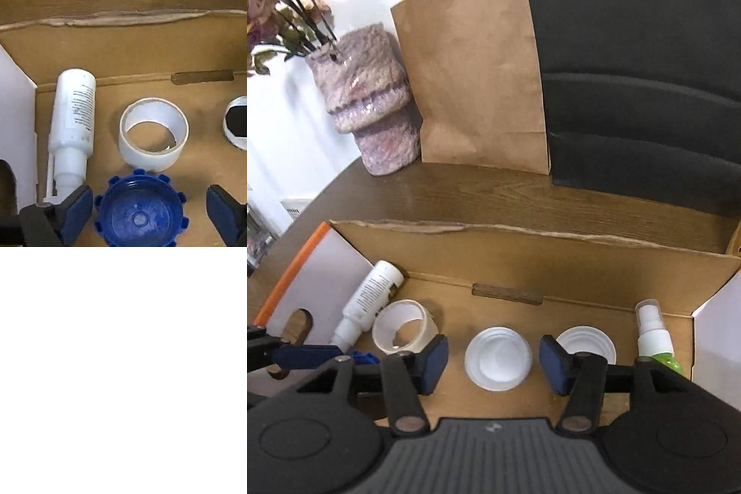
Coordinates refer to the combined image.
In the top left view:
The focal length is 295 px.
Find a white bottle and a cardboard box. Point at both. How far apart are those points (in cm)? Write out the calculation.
White bottle: pixel (72, 124), depth ≈ 18.1 cm
Cardboard box: pixel (151, 21), depth ≈ 19.2 cm
Offset across the image ≈ 8.5 cm
Depth offset = 19.2 - 18.1 = 1.1 cm
Total distance = √(offset across the image² + depth offset²) = √(8.5² + 1.1²) = 8.6 cm
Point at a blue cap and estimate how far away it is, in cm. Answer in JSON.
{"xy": [141, 216], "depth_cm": 16.1}
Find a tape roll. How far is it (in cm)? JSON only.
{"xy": [153, 136], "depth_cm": 21.2}
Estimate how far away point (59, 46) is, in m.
0.192
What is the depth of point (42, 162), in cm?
18.8
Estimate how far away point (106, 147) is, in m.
0.203
